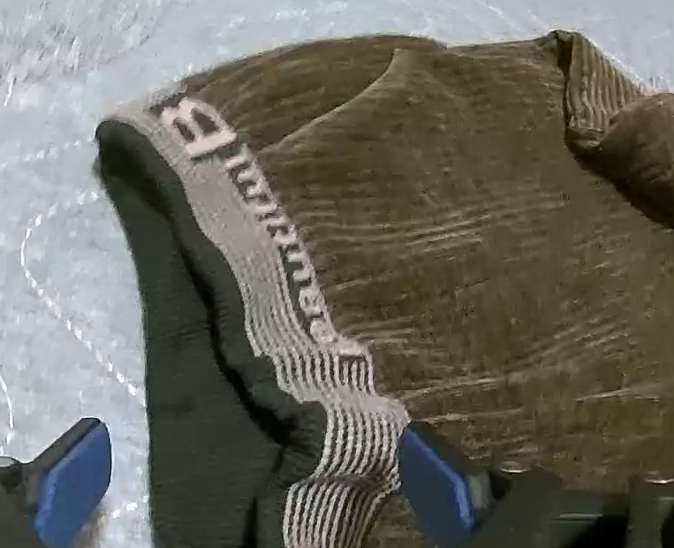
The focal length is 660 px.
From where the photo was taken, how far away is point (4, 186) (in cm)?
25.1

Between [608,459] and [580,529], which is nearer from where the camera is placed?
[580,529]

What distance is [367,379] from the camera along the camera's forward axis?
8.49 inches

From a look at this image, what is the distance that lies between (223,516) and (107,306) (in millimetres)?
96

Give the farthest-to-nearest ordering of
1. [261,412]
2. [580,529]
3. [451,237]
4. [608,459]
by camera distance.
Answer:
[451,237]
[608,459]
[261,412]
[580,529]

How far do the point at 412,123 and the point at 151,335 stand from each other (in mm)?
158

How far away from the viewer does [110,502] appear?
19.8 cm

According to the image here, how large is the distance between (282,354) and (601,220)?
203 mm

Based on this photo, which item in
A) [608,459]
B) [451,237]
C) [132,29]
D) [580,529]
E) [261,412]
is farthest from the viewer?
[132,29]

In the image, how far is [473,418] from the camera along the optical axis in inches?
8.80

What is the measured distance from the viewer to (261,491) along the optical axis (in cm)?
18.2

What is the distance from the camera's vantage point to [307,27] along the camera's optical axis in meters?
0.369

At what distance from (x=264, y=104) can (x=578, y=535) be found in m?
0.228

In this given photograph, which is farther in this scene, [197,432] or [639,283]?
[639,283]

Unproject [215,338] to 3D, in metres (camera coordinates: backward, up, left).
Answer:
(-0.214, -0.021, 0.040)

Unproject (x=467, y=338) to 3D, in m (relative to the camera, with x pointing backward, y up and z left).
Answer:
(-0.248, -0.024, -0.050)

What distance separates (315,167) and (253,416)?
112 millimetres

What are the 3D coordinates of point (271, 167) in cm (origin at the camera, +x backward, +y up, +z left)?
(-25.8, 4.2, 2.6)

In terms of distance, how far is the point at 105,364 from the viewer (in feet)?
0.736

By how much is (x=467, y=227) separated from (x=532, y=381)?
3.01 inches

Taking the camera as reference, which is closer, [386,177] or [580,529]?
[580,529]

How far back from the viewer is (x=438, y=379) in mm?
230

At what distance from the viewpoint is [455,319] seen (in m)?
0.252
